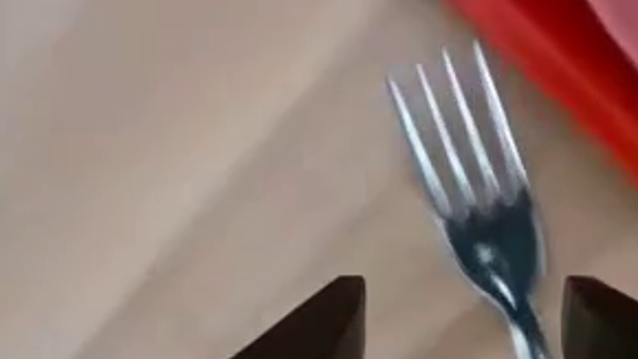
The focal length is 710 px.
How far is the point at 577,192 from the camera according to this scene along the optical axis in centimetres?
17.3

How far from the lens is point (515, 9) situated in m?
0.15

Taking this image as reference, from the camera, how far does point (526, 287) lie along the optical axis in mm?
177

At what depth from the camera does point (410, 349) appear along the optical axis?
186mm

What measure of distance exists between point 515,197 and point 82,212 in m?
0.12

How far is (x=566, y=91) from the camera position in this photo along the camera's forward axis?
0.510 feet

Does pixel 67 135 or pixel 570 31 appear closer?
pixel 570 31

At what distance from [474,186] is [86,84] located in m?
0.11

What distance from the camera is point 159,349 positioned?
0.20 metres

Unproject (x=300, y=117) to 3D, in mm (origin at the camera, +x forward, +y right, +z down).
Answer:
(185, -4, -16)

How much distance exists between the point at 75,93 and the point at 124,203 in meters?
0.03

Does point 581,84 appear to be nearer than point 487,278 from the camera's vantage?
Yes

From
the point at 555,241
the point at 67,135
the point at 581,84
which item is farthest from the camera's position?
the point at 67,135

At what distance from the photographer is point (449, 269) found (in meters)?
0.18

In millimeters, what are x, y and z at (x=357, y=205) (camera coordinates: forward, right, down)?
(184, 10, 7)

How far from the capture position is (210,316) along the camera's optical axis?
195 mm

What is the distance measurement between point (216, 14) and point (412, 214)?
0.237 ft

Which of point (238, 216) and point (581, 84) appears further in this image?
point (238, 216)

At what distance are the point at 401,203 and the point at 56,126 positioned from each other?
9.6 centimetres

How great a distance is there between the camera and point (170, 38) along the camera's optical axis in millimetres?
189

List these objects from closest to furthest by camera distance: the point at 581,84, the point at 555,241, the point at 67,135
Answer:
the point at 581,84
the point at 555,241
the point at 67,135

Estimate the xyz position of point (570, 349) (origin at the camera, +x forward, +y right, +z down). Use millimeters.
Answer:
(94, 34, 23)

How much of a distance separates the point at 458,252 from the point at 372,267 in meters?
0.02
